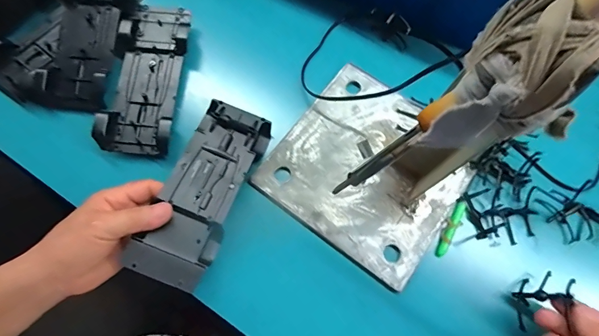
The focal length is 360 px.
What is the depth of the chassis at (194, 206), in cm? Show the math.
Edges: (250, 112), (151, 278)
Physical span ≈ 20.0 cm
Span in the image = sqrt((250 - 151)^2 + (278 - 112)^2) = 193 px
Distance = focal length * physical span / span in the image = 360 * 20.0 / 193 = 37.3 cm
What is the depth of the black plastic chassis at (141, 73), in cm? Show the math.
Edges: (155, 7), (127, 153)
Physical span ≈ 17.5 cm
Span in the image = sqrt((155 - 127)^2 + (153 - 7)^2) = 149 px
Distance = focal length * physical span / span in the image = 360 * 17.5 / 149 = 42.3 cm
